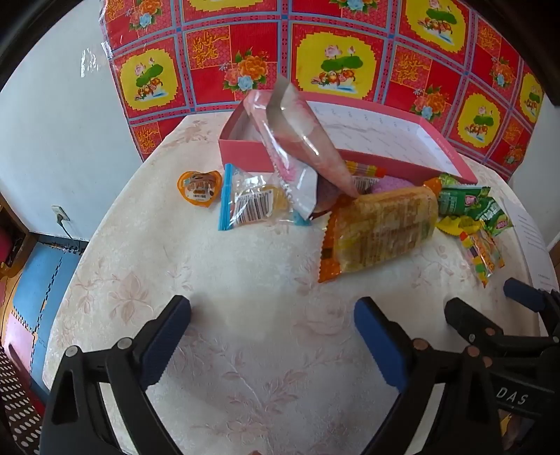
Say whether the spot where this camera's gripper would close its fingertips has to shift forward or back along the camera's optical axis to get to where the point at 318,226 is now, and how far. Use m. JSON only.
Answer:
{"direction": "forward", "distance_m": 0.019}

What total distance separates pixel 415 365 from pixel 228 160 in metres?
0.193

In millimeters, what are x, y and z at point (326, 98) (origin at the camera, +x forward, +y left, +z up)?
(261, -81, 207)

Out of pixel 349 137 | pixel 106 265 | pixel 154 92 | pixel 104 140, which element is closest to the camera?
pixel 106 265

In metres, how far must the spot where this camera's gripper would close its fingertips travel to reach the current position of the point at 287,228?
0.047

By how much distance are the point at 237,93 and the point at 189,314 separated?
30.7cm

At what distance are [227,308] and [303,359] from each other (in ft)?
0.167

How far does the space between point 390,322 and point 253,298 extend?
7.5 cm

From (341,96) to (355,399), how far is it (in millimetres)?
347

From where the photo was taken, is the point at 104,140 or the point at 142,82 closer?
the point at 142,82

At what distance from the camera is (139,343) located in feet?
0.213

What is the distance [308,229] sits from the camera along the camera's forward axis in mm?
149

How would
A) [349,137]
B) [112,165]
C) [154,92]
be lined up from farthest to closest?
1. [112,165]
2. [154,92]
3. [349,137]

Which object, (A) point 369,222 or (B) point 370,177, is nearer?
(A) point 369,222

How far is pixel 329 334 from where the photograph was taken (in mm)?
107

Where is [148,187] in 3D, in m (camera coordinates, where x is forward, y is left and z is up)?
(0.175, 0.117, 0.049)

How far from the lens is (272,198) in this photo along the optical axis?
144 mm

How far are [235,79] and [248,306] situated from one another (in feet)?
1.000

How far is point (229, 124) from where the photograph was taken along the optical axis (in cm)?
19.4

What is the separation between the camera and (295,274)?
12.8cm

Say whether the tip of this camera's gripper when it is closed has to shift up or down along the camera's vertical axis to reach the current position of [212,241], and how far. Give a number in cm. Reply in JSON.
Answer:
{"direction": "up", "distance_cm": 3.3}

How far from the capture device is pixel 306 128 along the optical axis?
78 mm

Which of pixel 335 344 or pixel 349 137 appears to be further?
pixel 349 137

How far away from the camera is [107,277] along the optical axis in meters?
0.119

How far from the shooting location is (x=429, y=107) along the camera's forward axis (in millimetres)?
229

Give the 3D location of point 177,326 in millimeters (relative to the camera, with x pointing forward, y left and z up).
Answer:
(92, 46, -43)

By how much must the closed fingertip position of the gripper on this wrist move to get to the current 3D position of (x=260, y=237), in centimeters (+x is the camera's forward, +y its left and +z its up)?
(1.4, 0.7, 3.6)
